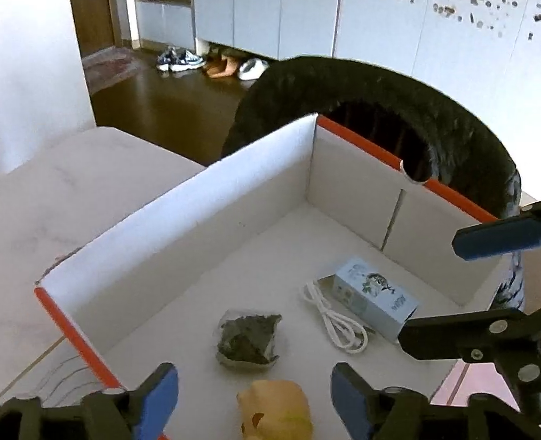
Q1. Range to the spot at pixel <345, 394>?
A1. 0.111 m

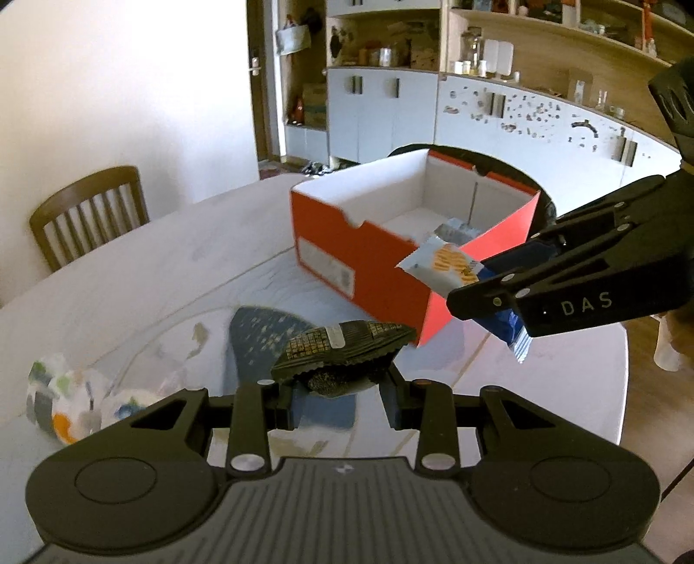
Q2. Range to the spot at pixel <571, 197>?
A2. 1.405 m

